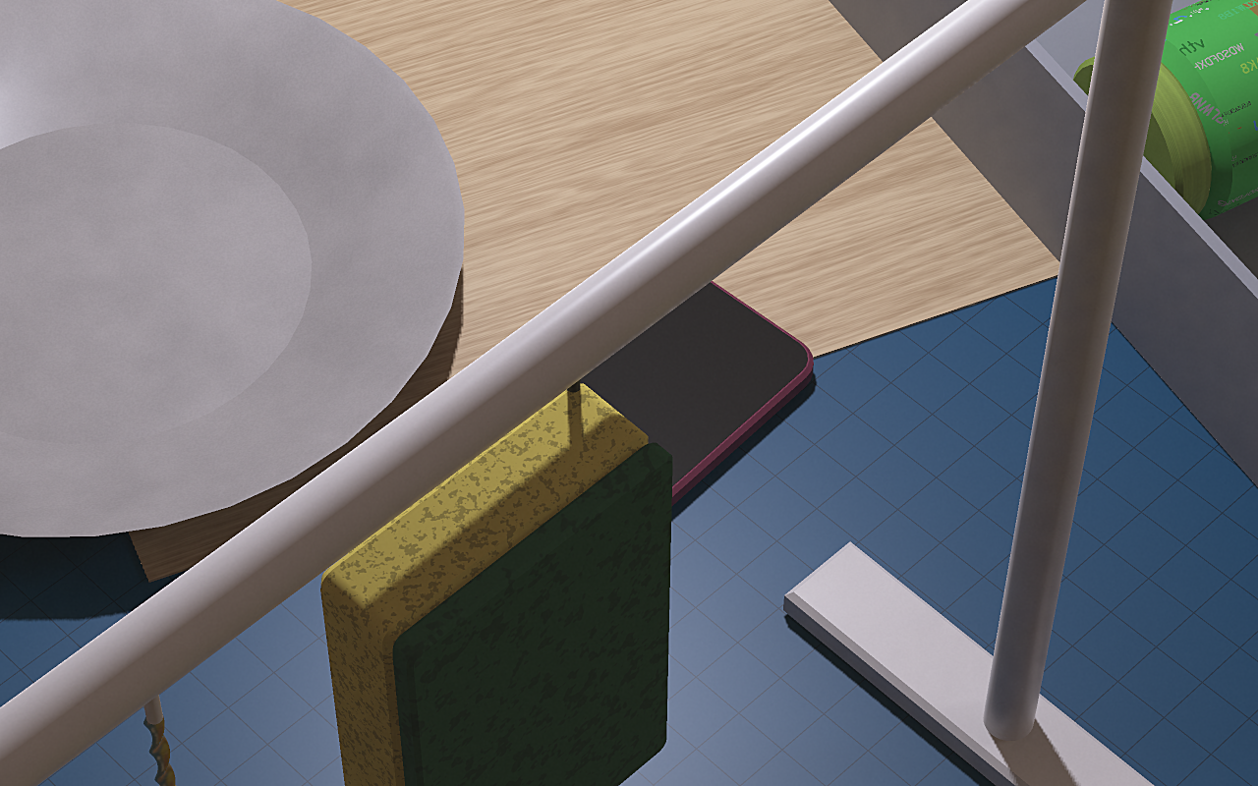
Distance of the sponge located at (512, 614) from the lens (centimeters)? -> 64.8 cm
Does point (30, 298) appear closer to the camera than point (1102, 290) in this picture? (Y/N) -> N
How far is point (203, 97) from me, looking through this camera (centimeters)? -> 115.8 cm
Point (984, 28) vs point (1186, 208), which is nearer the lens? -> point (984, 28)
